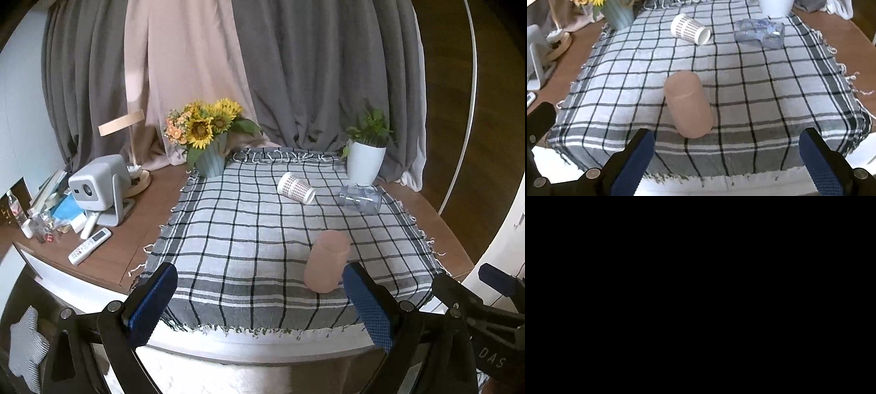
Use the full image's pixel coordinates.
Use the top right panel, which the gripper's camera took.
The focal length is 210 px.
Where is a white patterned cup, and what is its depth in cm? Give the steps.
Position in the image: (690, 29)
Edges: (684, 40), (697, 20)
Apparent span = sqrt((697 - 684)^2 + (40 - 20)^2) = 24 px
True span ≈ 6.2 cm
Distance from the camera = focal length * true span / apparent span = 210 * 6.2 / 24 = 54.2 cm
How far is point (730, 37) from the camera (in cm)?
58.0
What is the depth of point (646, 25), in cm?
68.8
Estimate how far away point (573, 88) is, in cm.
48.0
